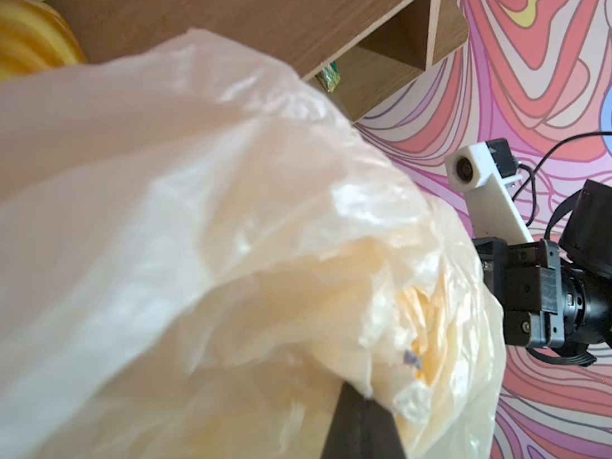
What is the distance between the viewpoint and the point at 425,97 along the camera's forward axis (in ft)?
2.072

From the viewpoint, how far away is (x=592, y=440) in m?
0.631

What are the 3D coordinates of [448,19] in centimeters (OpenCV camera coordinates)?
(22.6, -31.0, 53.5)

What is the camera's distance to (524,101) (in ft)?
1.896

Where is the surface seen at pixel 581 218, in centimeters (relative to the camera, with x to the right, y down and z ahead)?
(22.3, -0.8, 27.2)

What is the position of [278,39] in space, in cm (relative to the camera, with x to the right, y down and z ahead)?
(-2.2, -15.2, 31.1)

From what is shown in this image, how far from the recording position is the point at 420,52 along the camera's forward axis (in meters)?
0.510

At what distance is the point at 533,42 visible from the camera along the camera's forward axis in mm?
560

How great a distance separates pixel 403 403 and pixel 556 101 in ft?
2.199

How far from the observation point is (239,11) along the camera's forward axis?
317mm

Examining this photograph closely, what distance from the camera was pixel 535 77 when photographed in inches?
22.31

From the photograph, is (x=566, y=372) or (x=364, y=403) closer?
(x=364, y=403)

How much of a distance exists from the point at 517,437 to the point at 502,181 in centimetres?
60.7

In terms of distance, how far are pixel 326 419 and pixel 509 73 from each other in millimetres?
668

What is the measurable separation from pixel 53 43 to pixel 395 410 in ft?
1.125

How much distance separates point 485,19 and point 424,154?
24.2cm

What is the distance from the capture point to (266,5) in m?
0.309

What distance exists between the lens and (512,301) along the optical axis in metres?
0.245

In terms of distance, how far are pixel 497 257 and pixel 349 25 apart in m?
0.206
